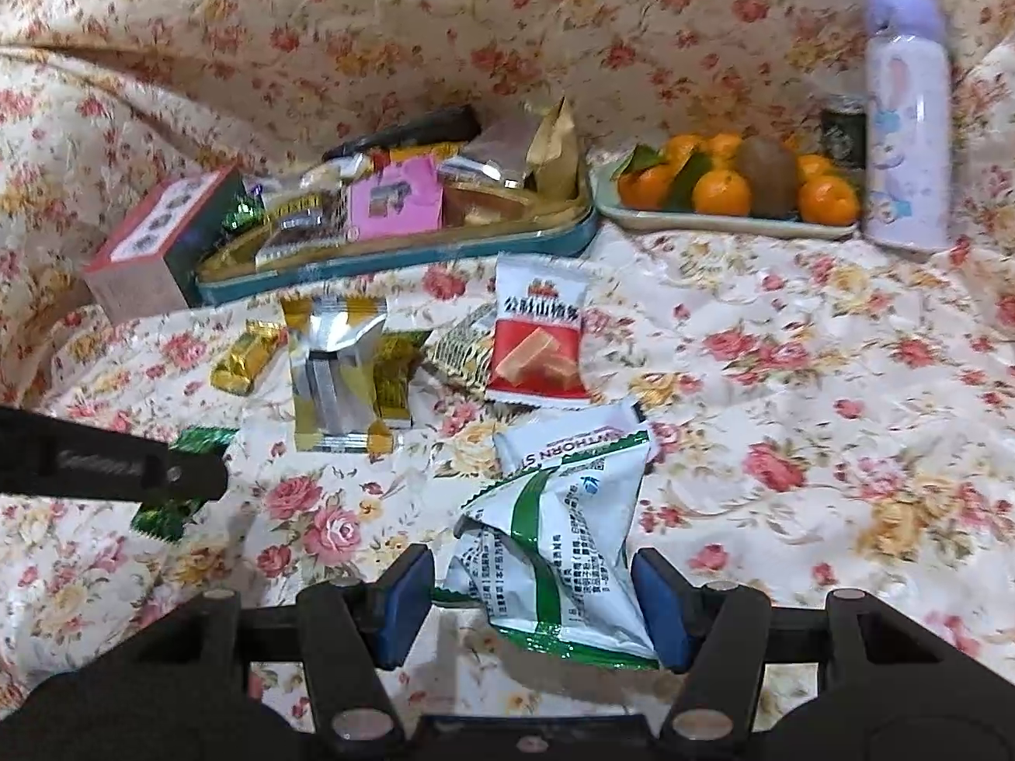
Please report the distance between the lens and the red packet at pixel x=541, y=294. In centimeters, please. Roughly 28.1 cm from the viewpoint.
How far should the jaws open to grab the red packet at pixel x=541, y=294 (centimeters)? roughly 4.1 cm
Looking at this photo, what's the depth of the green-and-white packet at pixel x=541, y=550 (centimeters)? Approximately 12.5 cm.
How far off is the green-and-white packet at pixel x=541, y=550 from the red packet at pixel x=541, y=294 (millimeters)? That's roughly 180 mm.
